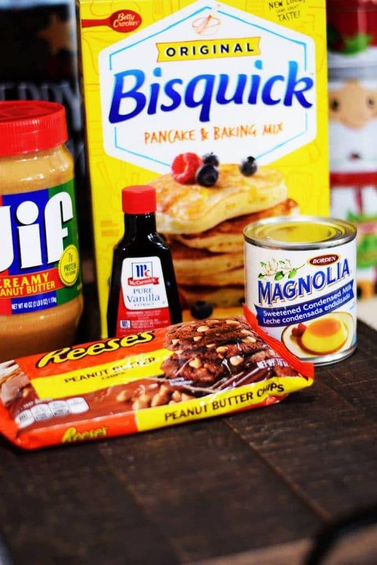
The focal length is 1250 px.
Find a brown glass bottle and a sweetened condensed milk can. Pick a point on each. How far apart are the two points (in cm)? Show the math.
Brown glass bottle: pixel (141, 271), depth ≈ 84.1 cm
Sweetened condensed milk can: pixel (305, 283), depth ≈ 82.3 cm
Offset in the image plane ≈ 10.8 cm
Depth offset = 84.1 − 82.3 = 1.8 cm
Total distance = √(offset in the image plane² + depth offset²) = √(10.8² + 1.8²) = 10.9 cm
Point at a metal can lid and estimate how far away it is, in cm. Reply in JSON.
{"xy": [299, 232], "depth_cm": 87.6}
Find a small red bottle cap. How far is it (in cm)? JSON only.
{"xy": [138, 199], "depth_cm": 82.9}
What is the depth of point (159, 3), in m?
0.865
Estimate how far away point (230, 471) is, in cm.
72.9
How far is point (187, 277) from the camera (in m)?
0.918
